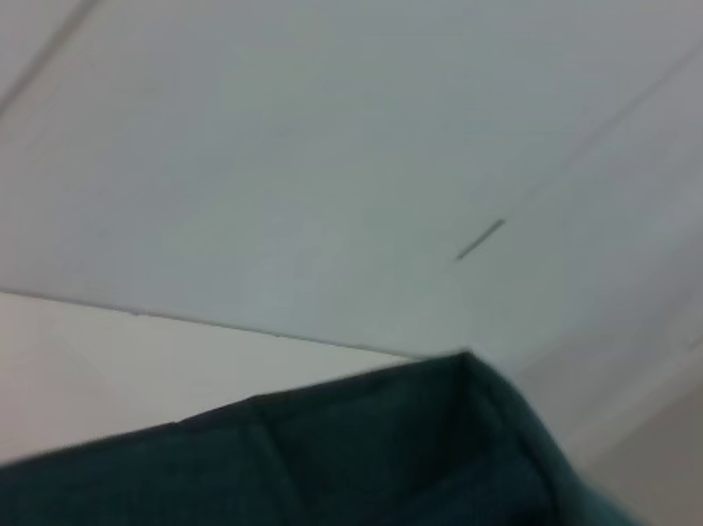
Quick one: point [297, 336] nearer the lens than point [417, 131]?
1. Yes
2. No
2
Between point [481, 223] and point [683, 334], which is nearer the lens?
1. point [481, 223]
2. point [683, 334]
1
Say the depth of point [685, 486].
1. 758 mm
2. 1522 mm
2
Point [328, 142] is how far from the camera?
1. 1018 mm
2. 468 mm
2
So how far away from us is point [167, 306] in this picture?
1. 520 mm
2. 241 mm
1
